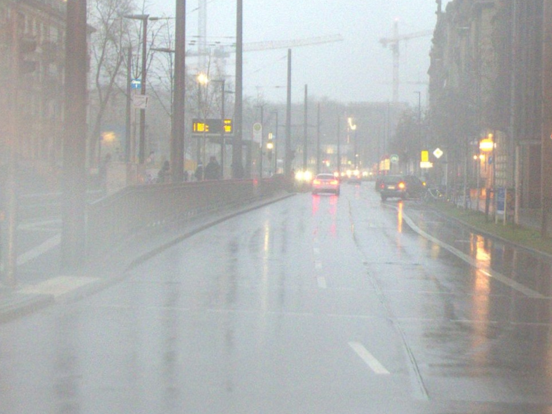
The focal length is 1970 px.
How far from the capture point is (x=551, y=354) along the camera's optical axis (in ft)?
161

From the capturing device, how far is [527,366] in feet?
162

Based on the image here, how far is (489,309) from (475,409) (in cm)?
250

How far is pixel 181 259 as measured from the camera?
17.9 metres

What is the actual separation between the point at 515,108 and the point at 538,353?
6.12m

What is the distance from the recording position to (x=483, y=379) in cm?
4920

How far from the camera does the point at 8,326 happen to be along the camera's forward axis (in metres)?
17.8

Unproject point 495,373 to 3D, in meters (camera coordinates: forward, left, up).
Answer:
(49.17, -5.47, -4.13)

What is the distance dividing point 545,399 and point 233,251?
3229cm

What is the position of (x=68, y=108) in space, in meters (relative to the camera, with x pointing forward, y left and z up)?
(17.80, 1.88, 0.88)

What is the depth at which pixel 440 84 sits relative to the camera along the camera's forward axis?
49.4m

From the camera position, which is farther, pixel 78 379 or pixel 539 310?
pixel 539 310

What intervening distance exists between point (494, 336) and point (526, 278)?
1.65m

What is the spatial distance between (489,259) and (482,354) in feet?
7.80

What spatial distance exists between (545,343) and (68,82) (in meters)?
33.0

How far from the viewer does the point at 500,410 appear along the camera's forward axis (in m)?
49.0

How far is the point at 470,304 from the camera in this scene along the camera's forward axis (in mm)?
49436

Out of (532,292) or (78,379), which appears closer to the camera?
(78,379)

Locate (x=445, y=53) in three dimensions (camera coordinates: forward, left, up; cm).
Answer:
(4933, -426, 382)

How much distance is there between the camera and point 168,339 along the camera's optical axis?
58.8 feet
